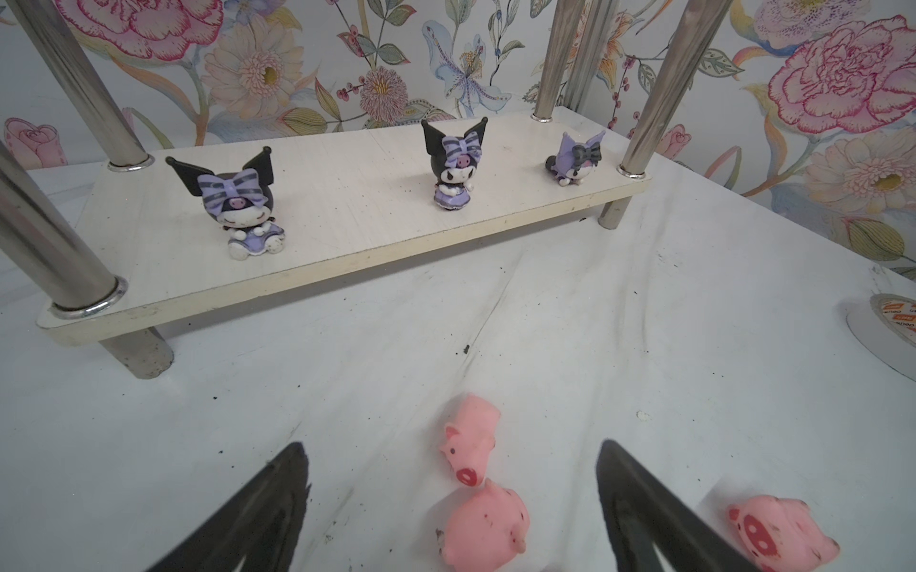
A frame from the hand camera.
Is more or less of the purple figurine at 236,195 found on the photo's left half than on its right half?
more
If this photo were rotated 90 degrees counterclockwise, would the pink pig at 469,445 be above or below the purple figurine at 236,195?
above
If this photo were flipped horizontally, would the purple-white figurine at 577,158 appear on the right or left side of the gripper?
left
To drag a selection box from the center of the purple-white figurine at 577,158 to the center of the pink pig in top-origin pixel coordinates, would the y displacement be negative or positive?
positive
